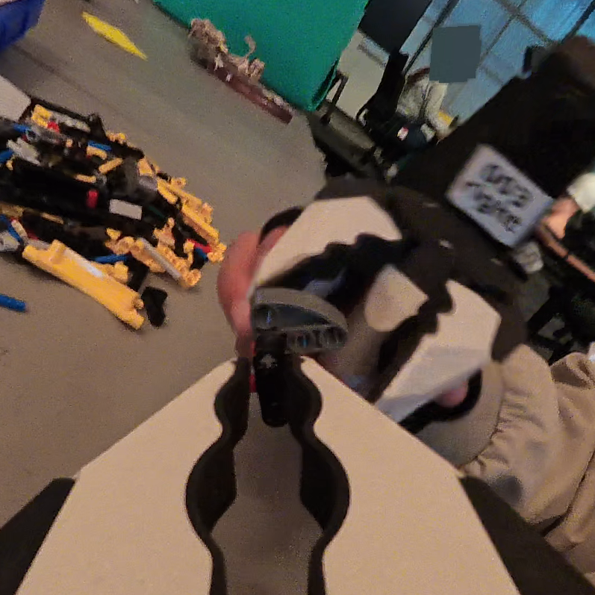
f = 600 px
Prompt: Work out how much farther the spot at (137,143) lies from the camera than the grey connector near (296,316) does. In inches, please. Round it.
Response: about 19 inches

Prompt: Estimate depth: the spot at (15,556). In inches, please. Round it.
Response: about 3 inches

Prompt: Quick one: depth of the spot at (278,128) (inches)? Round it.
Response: about 44 inches

